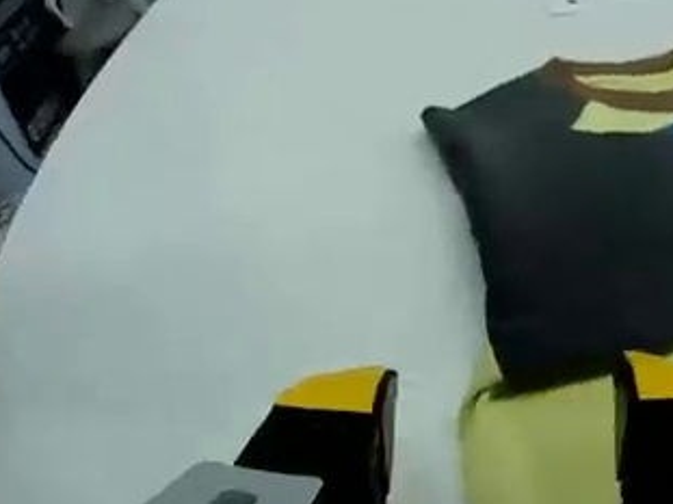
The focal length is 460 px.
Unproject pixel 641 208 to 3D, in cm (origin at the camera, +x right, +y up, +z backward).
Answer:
(13.8, 1.6, -17.6)

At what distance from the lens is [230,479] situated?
72 millimetres

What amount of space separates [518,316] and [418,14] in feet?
0.983

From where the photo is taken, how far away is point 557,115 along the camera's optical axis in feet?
0.753

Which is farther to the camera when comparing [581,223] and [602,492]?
[581,223]

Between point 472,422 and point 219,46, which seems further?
point 219,46

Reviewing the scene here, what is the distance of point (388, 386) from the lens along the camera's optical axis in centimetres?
10.3

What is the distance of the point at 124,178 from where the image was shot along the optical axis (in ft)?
0.943

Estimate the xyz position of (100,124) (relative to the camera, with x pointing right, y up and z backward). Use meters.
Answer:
(-0.209, 0.092, -0.347)

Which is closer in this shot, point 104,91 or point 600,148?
point 600,148

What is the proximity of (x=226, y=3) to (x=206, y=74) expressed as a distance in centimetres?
17.5

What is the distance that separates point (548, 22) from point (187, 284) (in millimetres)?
329

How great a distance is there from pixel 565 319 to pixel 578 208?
0.058 metres

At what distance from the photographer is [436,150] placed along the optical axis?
0.787 feet

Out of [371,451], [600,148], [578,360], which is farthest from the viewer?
[600,148]

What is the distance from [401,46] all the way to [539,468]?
11.72 inches

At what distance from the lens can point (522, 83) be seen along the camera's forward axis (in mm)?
256

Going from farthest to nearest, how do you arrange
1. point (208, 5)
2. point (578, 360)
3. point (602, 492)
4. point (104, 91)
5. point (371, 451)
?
point (208, 5), point (104, 91), point (578, 360), point (602, 492), point (371, 451)

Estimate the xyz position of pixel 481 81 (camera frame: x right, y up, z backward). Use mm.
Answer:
(91, 111, -271)

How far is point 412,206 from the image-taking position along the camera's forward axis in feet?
0.719

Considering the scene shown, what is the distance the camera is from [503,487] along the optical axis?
133 mm

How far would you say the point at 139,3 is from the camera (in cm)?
141.6

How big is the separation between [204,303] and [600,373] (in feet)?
0.560
